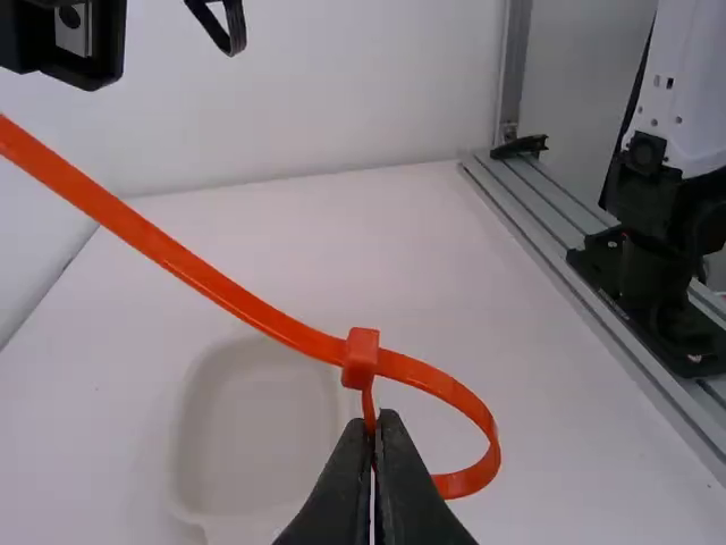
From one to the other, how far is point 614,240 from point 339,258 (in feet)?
1.158

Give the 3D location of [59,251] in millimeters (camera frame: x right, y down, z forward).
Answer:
(-490, -40, 686)

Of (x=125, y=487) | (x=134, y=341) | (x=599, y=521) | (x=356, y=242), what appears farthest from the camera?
(x=356, y=242)

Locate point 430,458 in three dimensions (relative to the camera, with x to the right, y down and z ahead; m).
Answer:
(0.047, 0.149, 0.364)

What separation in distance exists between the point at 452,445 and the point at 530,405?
0.085m

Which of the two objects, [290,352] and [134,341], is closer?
[290,352]

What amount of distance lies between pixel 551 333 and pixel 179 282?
48.4cm

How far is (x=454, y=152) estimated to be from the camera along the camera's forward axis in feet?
2.991

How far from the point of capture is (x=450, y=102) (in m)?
0.852

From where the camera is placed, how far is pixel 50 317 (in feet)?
1.859

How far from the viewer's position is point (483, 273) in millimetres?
577

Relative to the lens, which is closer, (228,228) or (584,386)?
(584,386)

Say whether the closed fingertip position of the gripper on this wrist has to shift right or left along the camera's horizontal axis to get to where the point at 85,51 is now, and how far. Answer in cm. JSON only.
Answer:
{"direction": "left", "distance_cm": 8.6}

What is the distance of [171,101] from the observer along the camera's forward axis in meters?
0.790

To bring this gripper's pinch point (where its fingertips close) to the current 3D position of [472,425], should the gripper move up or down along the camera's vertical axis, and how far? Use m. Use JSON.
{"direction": "down", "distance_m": 0.096}

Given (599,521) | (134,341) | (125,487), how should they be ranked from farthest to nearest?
(134,341) → (125,487) → (599,521)

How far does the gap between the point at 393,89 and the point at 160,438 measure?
2.279 ft

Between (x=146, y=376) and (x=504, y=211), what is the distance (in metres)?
0.537

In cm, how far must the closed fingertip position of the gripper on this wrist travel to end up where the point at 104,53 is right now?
13.7

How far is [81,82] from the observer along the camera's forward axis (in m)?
0.136

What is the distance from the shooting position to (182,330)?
1.716 feet

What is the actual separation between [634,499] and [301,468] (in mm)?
255

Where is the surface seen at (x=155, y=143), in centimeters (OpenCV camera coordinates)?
(-40.9, -25.1, 83.0)

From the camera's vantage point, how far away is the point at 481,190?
77.1 cm

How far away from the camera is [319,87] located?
808 mm

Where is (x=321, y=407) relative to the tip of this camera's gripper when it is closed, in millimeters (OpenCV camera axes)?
(-48, 86, 317)
